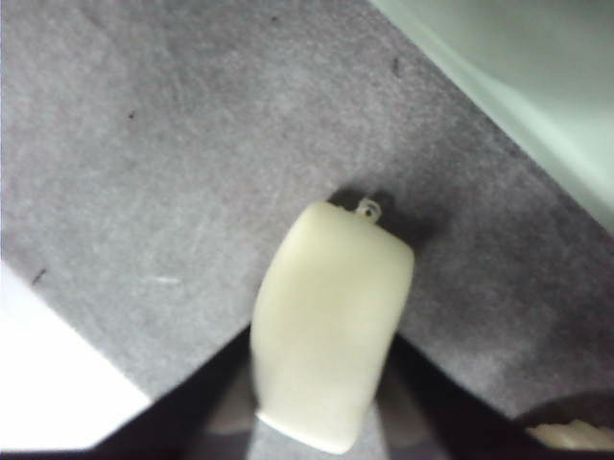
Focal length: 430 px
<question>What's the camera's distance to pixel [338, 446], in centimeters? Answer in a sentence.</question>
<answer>Along the camera's viewing axis, pixel [338, 446] is 9.6 centimeters out.</answer>
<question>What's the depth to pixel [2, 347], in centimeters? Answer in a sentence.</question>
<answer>Measured from the camera, pixel [2, 347] is 17.2 centimeters away.</answer>
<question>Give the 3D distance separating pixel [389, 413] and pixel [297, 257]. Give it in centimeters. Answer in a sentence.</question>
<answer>The vector from pixel [389, 413] to pixel [297, 257] has a length of 4.1 centimeters.</answer>
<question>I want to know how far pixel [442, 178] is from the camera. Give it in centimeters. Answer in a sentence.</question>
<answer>Seen from the camera, pixel [442, 178] lies at a depth of 12.2 centimeters.</answer>
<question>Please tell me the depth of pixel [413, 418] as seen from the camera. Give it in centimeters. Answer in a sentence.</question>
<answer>Relative to the camera, pixel [413, 418] sits at a depth of 8.1 centimeters.</answer>
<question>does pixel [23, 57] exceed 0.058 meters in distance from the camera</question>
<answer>yes</answer>
